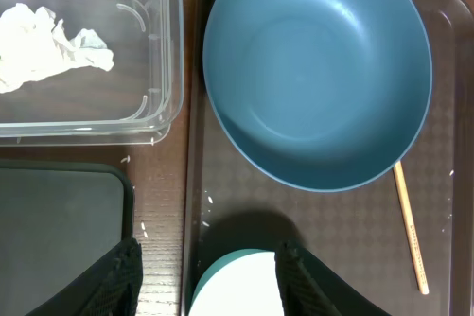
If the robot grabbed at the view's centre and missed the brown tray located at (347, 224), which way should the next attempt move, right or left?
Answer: right
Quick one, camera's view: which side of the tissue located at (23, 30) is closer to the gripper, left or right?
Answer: right
